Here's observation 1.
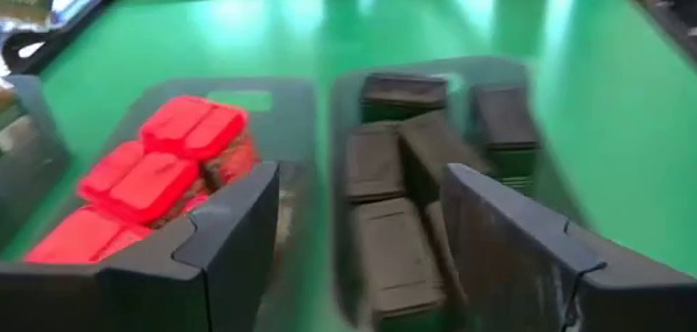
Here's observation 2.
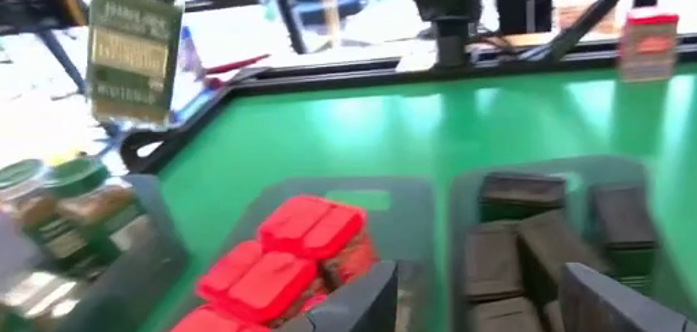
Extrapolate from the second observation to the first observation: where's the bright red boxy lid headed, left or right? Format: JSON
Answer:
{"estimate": "left"}
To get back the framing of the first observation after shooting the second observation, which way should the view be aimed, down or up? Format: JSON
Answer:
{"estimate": "down"}
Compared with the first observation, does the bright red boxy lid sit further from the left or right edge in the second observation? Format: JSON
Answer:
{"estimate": "left"}
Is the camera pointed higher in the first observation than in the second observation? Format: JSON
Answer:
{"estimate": "no"}
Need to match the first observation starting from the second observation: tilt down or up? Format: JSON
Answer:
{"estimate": "down"}
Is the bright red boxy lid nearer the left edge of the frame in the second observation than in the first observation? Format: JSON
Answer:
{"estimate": "no"}
